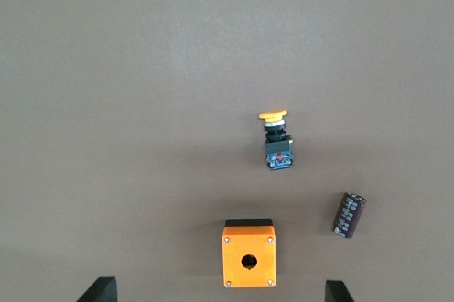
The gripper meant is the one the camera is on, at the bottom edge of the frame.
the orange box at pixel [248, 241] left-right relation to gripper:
right
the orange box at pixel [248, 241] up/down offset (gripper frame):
down 8.6 cm
